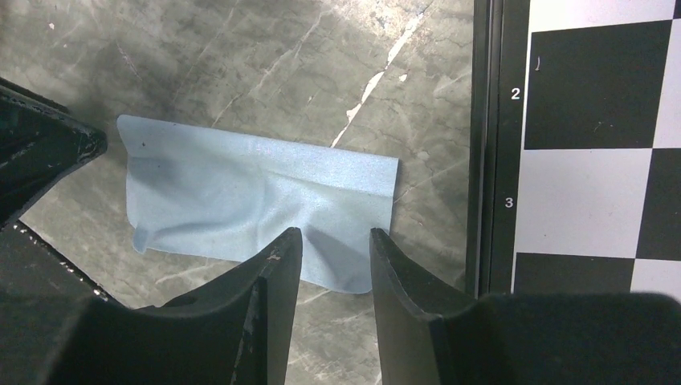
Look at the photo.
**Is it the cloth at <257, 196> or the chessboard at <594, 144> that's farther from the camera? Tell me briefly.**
That's the cloth.

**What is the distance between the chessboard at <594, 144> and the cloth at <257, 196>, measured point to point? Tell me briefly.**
Just about 13.2 cm.

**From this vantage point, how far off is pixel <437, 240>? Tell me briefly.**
The depth is 14.7 cm.

